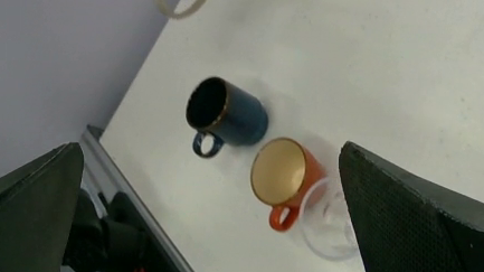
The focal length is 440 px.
depth of the orange cup
a) 26.9 cm b) 40.4 cm
b
What would you say the width of the dark blue mug is?
a) 4.1 cm b) 17.4 cm c) 8.4 cm
c
What's the z-distance of the dark blue mug from the camera?
a) 24.8 cm b) 45.8 cm
b
